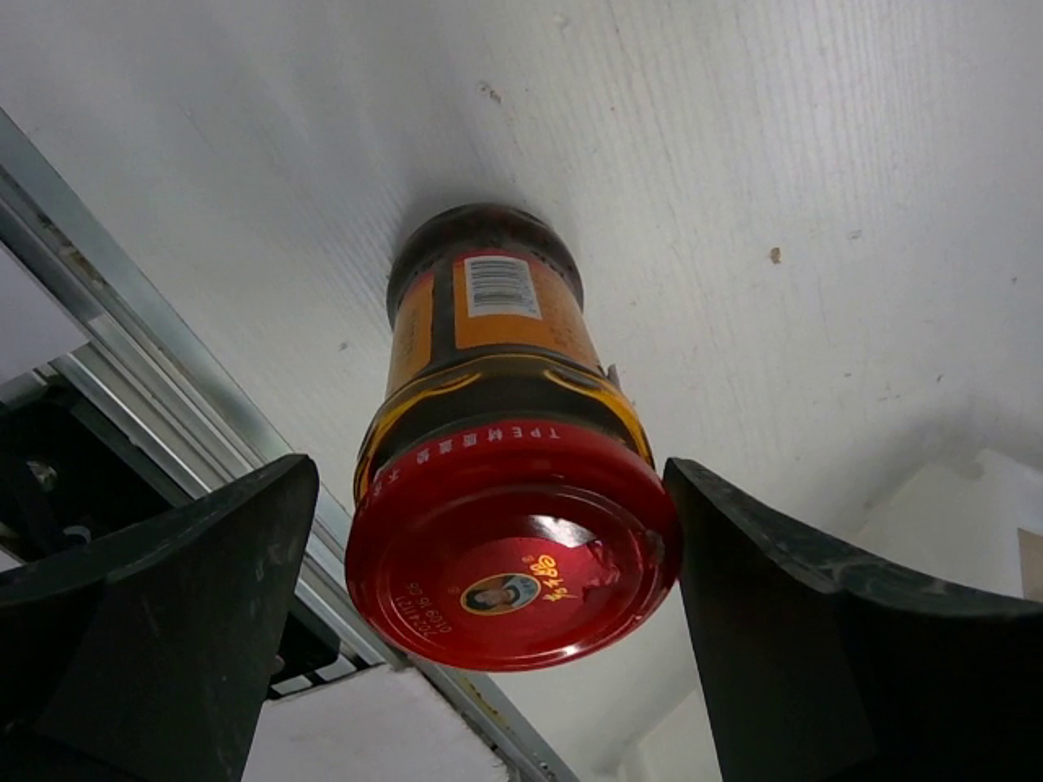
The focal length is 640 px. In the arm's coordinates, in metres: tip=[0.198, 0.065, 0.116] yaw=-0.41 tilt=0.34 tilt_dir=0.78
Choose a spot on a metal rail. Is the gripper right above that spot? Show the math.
Metal rail: pixel (147, 342)
Going straight down, the gripper lands at: (486, 469)
Gap right in the picture ~ -0.120 m
Gap up in the picture ~ -0.017 m, ignoring height (the point only appears above the landing spot because of the viewpoint)
Picture right, in the arm's axes = (cos(yaw), sin(yaw)) = (cos(-0.41), sin(-0.41)) = (0.917, -0.399)
Picture up, in the arm's axes = (-sin(yaw), cos(yaw)) = (0.399, 0.917)
Move = gap right * picture right + gap up * picture up = -0.120 * (0.917, -0.399) + (-0.017) * (0.399, 0.917) = (-0.117, 0.032) m
Target = tip + move = (0.198, 0.065) + (-0.117, 0.032) = (0.081, 0.097) m
Length of the move = sqrt((-0.117)**2 + 0.032**2) = 0.121 m
Lined up (within 0.02 m)? 0.121 >= 0.02, so no
